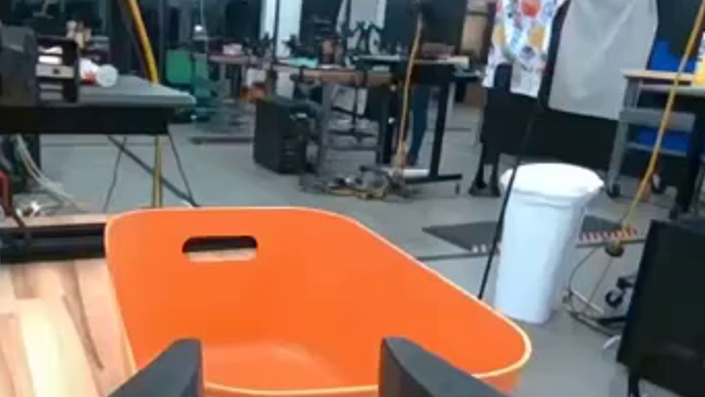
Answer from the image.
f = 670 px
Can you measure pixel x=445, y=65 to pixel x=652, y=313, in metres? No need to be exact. roughly 2.5 metres
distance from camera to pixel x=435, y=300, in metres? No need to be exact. roughly 0.4 metres
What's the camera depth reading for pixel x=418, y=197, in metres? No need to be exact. roughly 4.4 metres
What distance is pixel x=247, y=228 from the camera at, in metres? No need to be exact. roughly 0.5 metres
